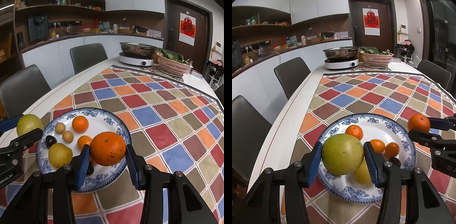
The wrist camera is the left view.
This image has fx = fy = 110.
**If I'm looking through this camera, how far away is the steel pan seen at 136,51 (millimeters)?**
563 millimeters

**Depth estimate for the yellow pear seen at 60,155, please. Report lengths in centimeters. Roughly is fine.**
16 centimeters

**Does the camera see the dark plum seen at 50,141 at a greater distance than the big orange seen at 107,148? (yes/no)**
Yes

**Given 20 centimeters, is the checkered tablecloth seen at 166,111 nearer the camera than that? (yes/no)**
No

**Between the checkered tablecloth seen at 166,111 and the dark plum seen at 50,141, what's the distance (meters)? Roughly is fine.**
0.33 meters

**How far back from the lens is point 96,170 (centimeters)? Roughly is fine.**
17 centimeters

